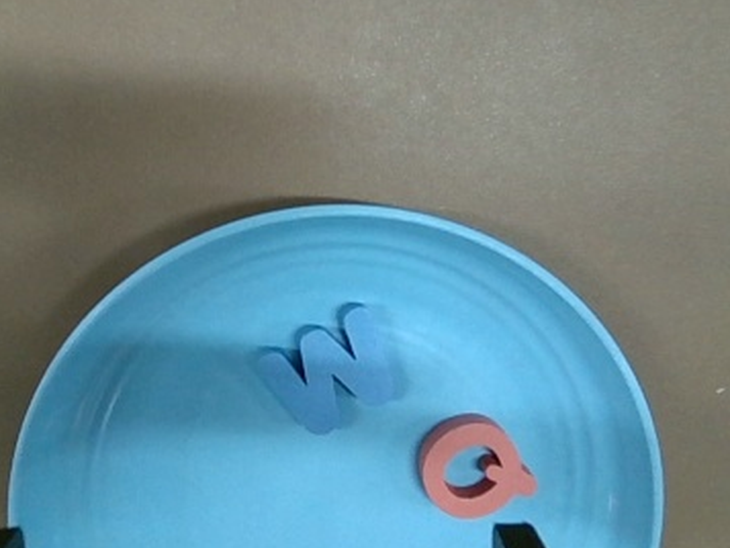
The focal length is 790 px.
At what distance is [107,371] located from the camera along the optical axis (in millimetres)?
234

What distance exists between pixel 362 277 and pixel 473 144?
5.3 centimetres

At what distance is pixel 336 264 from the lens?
0.239m

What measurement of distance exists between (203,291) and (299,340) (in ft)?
0.112

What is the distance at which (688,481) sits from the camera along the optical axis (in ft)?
0.909

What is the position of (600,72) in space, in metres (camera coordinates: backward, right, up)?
(-0.246, 0.072, 0.062)

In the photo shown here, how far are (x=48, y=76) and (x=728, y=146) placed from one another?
211 mm

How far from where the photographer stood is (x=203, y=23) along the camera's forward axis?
0.229 metres

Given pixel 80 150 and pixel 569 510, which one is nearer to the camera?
pixel 80 150

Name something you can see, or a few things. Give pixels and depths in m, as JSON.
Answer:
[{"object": "blue plate", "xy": [64, 432], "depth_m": 0.233}]

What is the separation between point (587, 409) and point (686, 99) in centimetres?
10.1

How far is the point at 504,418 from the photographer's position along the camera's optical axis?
259 millimetres

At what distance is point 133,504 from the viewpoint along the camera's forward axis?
9.84 inches

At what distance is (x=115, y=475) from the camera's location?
247 millimetres

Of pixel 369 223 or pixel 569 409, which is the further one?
pixel 569 409

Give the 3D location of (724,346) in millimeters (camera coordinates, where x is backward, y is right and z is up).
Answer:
(-268, 118, -24)

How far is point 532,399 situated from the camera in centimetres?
25.6

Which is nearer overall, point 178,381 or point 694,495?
point 178,381
